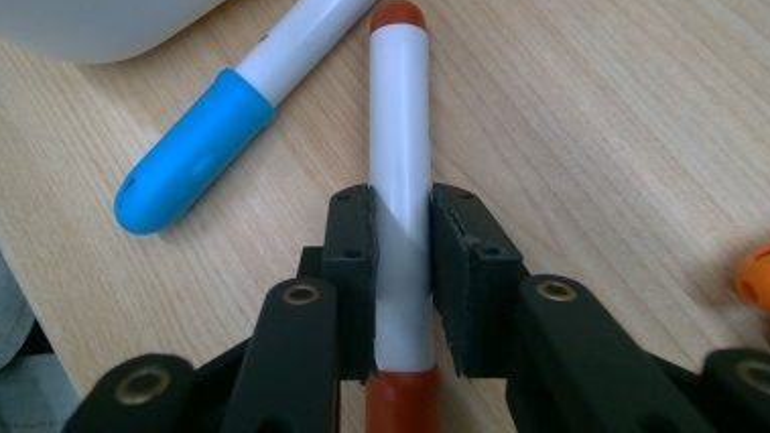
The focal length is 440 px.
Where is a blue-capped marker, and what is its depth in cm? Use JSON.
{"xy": [179, 167], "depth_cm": 10.9}
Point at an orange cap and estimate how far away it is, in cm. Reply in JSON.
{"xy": [766, 269], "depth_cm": 9.4}
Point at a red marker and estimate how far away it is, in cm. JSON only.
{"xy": [403, 387], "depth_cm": 8.1}
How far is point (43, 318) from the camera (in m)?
0.119
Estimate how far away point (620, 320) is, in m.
0.105
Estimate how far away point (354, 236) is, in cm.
7.4
